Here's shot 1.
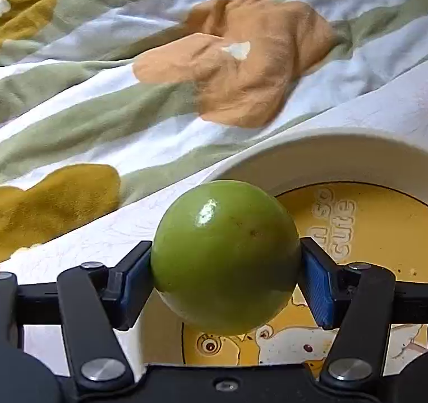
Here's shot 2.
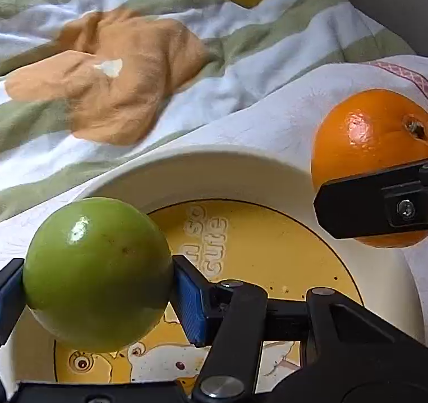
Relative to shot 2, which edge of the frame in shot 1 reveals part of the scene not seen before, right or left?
Left.

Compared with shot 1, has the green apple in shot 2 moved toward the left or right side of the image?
Left.

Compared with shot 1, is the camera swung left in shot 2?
No.

